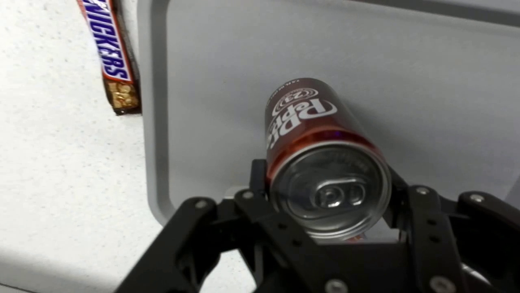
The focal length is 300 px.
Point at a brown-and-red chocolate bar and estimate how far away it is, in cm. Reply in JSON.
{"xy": [102, 13], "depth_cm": 24.3}
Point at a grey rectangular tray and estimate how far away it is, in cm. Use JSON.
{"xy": [419, 68], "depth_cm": 27.1}
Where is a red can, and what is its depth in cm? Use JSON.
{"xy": [329, 180], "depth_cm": 13.7}
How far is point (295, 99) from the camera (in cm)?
17.9
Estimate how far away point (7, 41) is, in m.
0.281
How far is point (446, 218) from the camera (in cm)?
9.6
